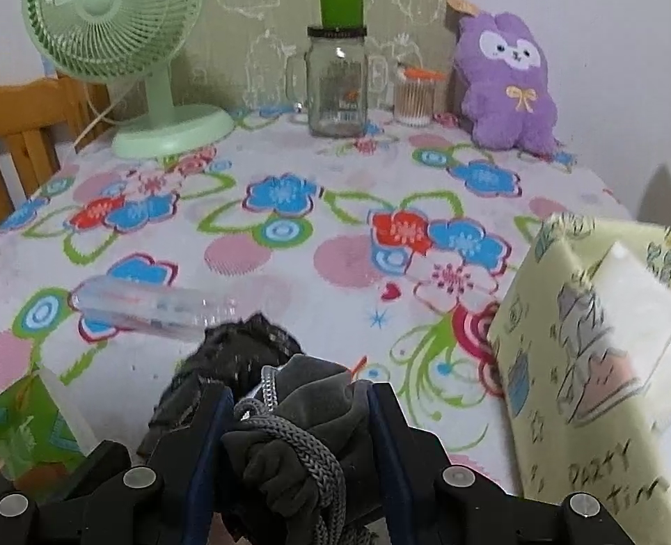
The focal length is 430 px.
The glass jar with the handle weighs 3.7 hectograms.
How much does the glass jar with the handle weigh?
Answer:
The glass jar with the handle weighs 3.7 hectograms.
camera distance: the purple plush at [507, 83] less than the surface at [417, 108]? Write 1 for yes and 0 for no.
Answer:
1
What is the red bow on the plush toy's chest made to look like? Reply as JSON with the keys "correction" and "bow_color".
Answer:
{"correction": "The bow on the plush toy's chest is not red; it is yellow.", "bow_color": "yellow"}
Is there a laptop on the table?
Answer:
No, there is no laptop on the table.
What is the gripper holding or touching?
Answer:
A dark grey drawstring pouch
